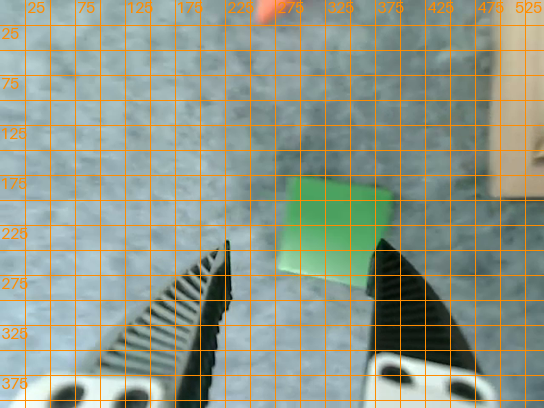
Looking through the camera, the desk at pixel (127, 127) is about 0.145 meters away.
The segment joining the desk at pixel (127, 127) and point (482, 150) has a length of 0.125 meters.
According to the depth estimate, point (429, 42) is 0.122 meters from the camera.
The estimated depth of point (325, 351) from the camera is 0.154 meters.
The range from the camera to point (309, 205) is 0.134 meters.
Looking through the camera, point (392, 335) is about 0.088 meters away.
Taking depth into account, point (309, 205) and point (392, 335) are 0.057 meters apart.
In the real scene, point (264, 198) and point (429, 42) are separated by 0.075 meters, point to point.
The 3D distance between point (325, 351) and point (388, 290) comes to 0.063 meters.
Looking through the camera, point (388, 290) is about 0.103 meters away.
